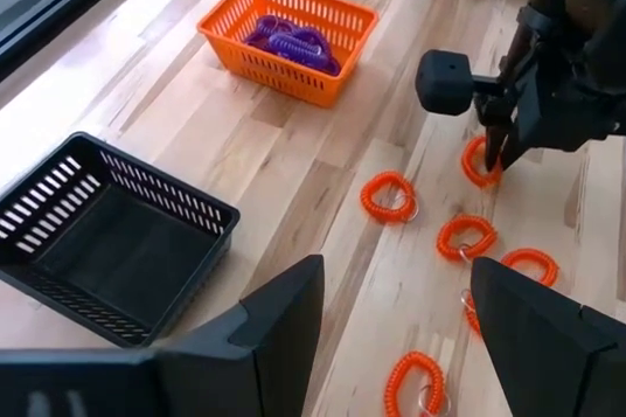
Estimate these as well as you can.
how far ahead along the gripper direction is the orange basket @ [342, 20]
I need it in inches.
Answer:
14.6 inches
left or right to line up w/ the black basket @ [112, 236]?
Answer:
Left
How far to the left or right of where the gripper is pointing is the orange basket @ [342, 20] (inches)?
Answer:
1.7 inches to the left
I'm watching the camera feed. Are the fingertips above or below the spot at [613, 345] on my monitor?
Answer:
Above
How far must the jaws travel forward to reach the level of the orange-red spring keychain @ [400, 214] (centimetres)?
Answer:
23.2 centimetres
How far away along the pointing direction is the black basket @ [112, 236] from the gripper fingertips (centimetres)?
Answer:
19.1 centimetres
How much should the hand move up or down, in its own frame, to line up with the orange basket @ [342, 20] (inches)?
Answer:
4.4 inches up
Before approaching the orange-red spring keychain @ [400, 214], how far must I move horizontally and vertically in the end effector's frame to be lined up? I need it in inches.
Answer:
0.6 inches to the right, then 2.7 inches down
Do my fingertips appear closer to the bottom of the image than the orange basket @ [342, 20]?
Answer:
Yes
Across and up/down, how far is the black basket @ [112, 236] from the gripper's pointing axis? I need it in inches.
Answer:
9.0 inches to the left, then 2.9 inches down
